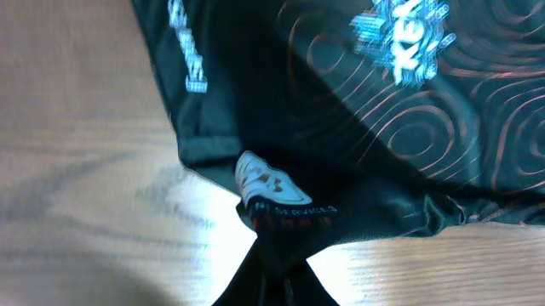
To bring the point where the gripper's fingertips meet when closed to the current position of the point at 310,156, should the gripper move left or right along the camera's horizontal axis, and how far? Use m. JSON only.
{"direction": "right", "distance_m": 0.027}

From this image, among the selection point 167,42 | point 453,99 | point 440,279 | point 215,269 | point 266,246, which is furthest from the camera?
point 440,279

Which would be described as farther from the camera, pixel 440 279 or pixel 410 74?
pixel 440 279

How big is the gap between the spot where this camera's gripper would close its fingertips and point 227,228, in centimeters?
12.9

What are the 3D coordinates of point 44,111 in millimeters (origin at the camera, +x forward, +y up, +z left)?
(185, 28, 156)

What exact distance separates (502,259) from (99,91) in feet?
1.17

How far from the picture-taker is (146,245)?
0.21 meters

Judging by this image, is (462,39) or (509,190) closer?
(462,39)

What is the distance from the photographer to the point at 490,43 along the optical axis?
0.20 meters

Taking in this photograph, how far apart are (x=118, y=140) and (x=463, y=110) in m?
0.25

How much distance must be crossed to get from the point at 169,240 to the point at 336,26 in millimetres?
198

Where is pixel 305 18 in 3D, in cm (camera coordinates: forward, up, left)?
(17.9, 8.8, -2.0)

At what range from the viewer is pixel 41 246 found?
207 mm

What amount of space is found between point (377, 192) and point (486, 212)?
3.95 inches

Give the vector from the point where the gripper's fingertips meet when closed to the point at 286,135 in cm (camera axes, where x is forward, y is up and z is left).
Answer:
(10.1, 4.6, -0.9)

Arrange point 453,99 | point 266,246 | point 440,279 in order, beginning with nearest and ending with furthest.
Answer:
1. point 266,246
2. point 453,99
3. point 440,279

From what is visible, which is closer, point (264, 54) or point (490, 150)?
point (264, 54)

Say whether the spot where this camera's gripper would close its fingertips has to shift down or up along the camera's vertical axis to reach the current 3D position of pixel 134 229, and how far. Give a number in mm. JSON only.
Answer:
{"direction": "down", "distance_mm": 24}

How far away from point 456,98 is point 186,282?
252 millimetres

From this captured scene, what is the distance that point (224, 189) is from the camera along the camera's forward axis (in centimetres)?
20.9

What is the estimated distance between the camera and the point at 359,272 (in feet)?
0.78

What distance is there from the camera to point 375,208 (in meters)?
0.20

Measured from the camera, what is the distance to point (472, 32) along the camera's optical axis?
0.19 metres

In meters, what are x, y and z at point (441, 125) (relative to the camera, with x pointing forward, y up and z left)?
(0.205, 0.021, -0.124)

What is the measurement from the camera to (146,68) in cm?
18.5

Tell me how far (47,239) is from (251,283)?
0.22 meters

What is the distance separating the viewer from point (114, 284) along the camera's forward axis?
219 mm
